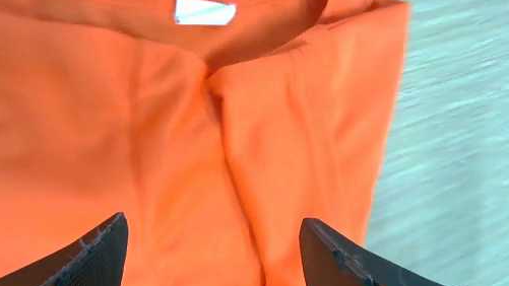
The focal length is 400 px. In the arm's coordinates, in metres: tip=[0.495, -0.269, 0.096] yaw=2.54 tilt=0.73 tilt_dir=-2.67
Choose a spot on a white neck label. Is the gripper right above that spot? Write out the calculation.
White neck label: at (204, 11)
Spot straight below the gripper: (167, 178)
Error right in the picture ≈ 0.022 m
Error up in the picture ≈ 0.083 m
Picture right, in the arm's axes = (cos(yaw), sin(yaw)) = (cos(2.54), sin(2.54)) = (-0.824, 0.566)
Picture up, in the arm's axes = (-sin(yaw), cos(yaw)) = (-0.566, -0.824)
Move = error right * picture right + error up * picture up = 0.022 * (-0.824, 0.566) + 0.083 * (-0.566, -0.824) = (-0.065, -0.056) m
Target = tip + move = (0.495, -0.269) + (-0.065, -0.056) = (0.430, -0.325) m
Length of the move = sqrt((-0.065)^2 + (-0.056)^2) = 0.086 m
Lined up (within 0.02 m)? 0.086 >= 0.02, so no
